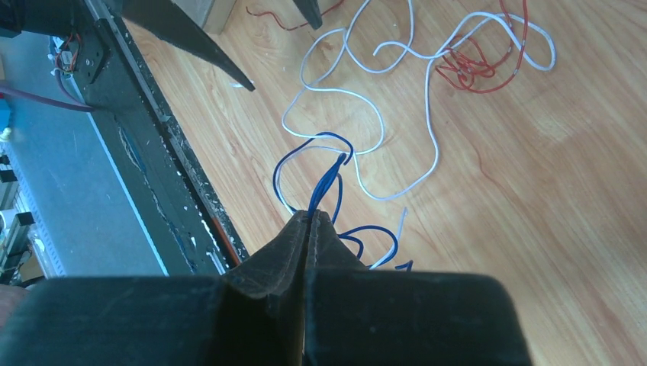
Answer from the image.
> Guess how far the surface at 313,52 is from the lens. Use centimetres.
27.9 centimetres
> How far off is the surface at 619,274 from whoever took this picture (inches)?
7.6 inches
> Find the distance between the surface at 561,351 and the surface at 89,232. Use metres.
0.661 metres
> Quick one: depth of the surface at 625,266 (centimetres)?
19.0 centimetres
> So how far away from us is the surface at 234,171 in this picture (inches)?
13.9 inches
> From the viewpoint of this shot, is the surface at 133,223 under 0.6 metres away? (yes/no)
yes
